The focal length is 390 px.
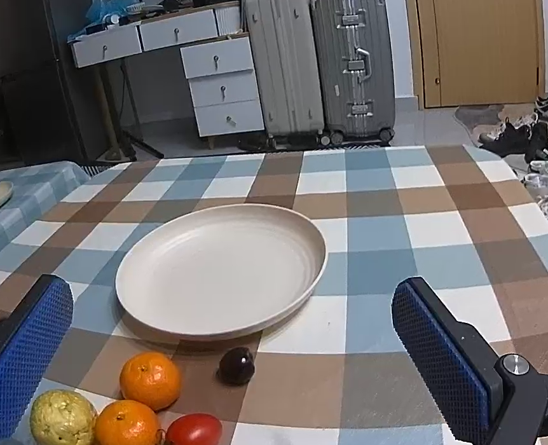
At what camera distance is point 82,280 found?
39.9 cm

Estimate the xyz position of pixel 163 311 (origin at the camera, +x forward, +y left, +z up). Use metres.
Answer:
(0.341, 0.099, -0.083)

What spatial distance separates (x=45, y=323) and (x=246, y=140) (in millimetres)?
2130

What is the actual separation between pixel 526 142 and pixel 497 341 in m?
1.728

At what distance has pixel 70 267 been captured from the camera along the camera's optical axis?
42.0 cm

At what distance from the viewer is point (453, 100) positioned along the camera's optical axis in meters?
2.461

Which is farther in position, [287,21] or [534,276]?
[287,21]

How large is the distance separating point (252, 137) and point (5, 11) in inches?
71.71

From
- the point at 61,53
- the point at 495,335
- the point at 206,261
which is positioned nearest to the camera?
the point at 495,335

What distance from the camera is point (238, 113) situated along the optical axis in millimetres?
2032

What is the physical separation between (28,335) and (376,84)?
1990 millimetres

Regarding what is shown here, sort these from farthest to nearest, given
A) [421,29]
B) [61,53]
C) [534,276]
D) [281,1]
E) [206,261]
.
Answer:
[421,29] → [61,53] → [281,1] → [206,261] → [534,276]

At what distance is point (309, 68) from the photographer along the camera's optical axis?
184.2cm

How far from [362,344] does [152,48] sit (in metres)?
2.009

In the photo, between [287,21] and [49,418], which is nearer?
[49,418]

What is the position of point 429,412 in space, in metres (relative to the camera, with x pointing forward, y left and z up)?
(0.227, -0.107, -0.131)

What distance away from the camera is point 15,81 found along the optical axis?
80.04 inches

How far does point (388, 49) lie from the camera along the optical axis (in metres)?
1.761

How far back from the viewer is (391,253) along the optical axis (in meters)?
0.384

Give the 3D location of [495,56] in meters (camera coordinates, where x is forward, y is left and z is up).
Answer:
(2.264, -1.615, 1.105)

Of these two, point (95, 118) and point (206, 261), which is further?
point (95, 118)

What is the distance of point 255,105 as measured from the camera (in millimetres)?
1995

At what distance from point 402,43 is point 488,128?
0.804 m
